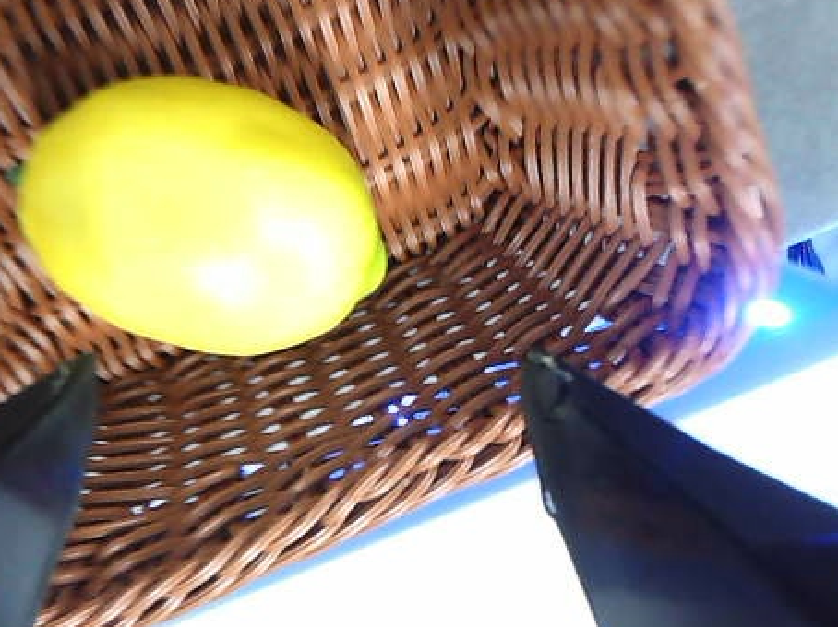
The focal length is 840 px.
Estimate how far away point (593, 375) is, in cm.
18.1
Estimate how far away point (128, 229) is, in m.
0.166
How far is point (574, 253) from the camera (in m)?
0.206
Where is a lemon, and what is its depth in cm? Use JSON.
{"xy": [198, 214], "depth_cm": 16.5}
